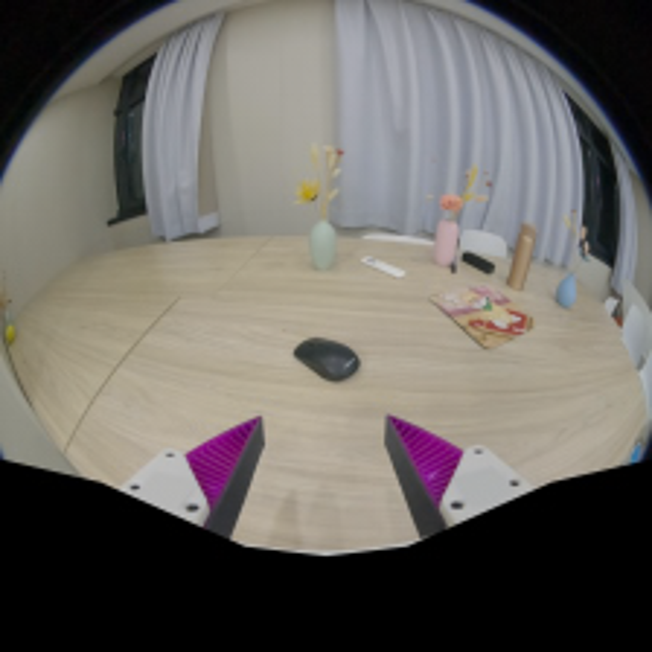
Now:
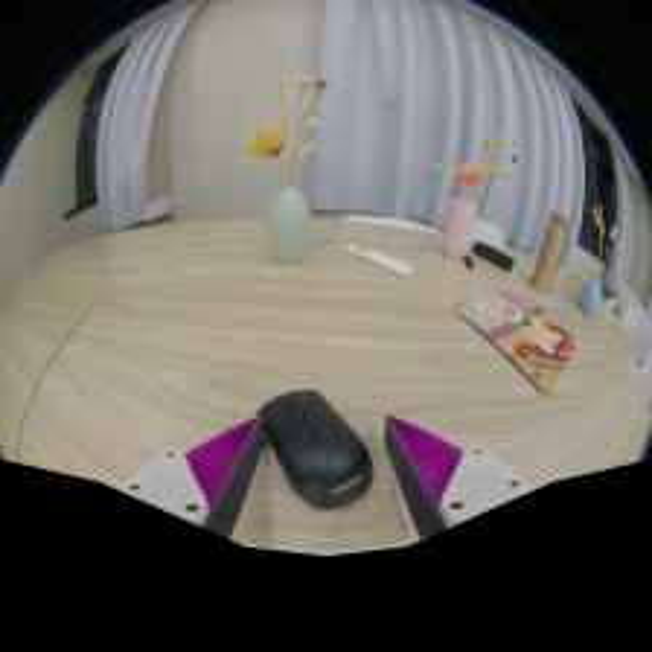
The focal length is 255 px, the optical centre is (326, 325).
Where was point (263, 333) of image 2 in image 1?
[309, 308]
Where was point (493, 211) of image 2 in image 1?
[494, 222]
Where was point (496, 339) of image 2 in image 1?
[455, 316]
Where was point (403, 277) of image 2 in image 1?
[397, 279]
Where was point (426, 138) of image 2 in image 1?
[432, 162]
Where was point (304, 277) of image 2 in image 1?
[333, 279]
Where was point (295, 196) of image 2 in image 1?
[326, 226]
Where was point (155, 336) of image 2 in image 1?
[242, 310]
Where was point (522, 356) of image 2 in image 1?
[473, 327]
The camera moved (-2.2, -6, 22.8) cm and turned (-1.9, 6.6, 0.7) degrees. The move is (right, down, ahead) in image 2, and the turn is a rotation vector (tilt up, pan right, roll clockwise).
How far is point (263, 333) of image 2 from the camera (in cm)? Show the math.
Same point in image 1: (309, 308)
Lens distortion: small
With the camera's turn undone = (309, 308) rotated by (1.9, -6.6, -0.7) degrees = (279, 300)
Shift in y = 300 - 333 = -33 px
Pixels from centre = 300 - 325 = -25 px
Depth = (focal length · move down - pixels from centre · move ahead) / shift = (255 · (-6) - (-25) · 22.8) / (-33) = (-1530 - (-570)) / (-33) = -960 / (-33) = 29.1 cm
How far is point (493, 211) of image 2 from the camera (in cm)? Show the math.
Same point in image 1: (494, 222)
Lens distortion: too large to triangulate
Estimated depth ≈ 96.3 cm
